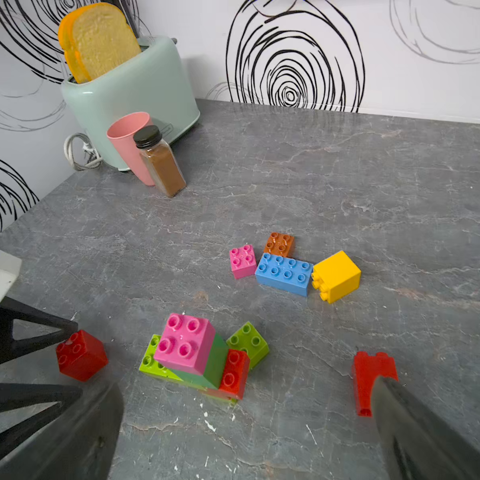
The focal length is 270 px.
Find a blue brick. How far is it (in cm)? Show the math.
Pixel: (282, 272)
Opposite edges: (257, 267), (310, 280)
Span in the image = √((310 - 257)² + (280 - 267)²) = 55 px
True span ≈ 6.4 cm
Depth = focal length × true span / span in the image = 270 × 6.4 / 55 = 31.4 cm
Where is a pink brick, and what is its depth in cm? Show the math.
Pixel: (186, 342)
Opposite edges: (161, 336), (210, 350)
Span in the image = √((210 - 161)² + (350 - 336)²) = 51 px
True span ≈ 3.6 cm
Depth = focal length × true span / span in the image = 270 × 3.6 / 51 = 19.1 cm
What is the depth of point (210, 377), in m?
0.200
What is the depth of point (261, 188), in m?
0.443
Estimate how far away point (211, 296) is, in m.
0.339
